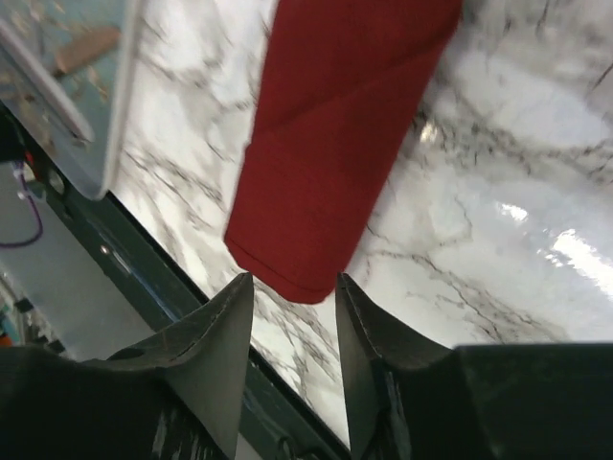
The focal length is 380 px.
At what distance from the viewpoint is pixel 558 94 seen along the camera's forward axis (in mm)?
151

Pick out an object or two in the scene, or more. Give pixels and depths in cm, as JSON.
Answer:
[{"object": "narrow maroon case", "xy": [335, 144], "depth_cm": 18.3}]

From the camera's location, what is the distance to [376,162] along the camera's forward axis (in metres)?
0.183

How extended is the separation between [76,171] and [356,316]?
1.371ft

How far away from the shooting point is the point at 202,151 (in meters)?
0.290

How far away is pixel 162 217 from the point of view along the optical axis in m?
0.359

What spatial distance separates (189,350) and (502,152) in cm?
15.9

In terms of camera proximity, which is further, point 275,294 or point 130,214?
point 130,214

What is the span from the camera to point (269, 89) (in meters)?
0.201

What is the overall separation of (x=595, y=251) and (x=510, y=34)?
10.0 centimetres

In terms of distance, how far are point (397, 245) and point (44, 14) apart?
367 millimetres

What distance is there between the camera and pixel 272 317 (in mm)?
319

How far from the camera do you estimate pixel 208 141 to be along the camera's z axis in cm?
28.2

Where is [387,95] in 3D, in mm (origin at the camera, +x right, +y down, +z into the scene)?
(34, -59, 161)

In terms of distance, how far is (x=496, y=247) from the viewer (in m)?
0.189

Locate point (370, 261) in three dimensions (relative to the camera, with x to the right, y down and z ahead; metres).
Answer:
(0.038, 0.018, 0.237)

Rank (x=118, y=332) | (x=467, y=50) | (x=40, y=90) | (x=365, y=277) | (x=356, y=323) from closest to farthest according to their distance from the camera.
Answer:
(x=356, y=323) < (x=467, y=50) < (x=365, y=277) < (x=40, y=90) < (x=118, y=332)

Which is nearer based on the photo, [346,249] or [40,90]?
[346,249]
